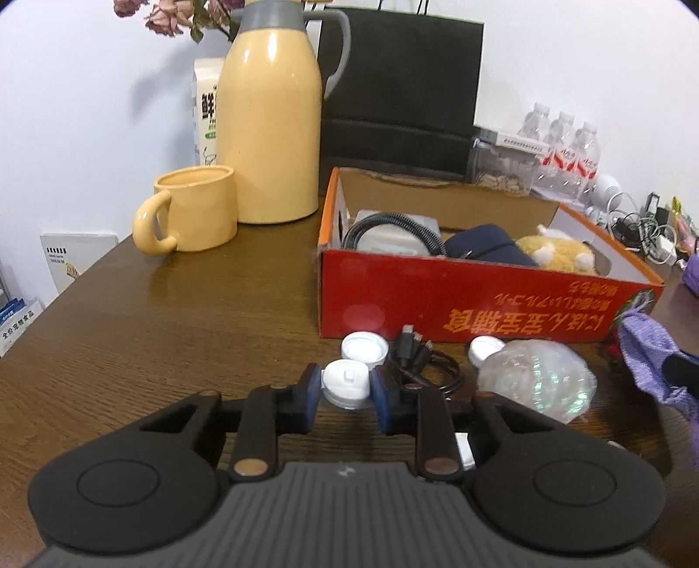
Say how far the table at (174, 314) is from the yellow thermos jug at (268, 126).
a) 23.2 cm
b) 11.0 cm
a)
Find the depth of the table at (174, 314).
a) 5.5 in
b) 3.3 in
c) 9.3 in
c)
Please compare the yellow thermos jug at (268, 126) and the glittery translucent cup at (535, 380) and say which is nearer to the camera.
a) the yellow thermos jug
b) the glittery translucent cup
b)
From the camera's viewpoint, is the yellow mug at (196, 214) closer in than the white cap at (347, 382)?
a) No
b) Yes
a)
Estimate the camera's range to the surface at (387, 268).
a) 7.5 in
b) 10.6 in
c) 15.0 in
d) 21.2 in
a)
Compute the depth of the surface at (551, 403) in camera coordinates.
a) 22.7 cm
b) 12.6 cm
b)
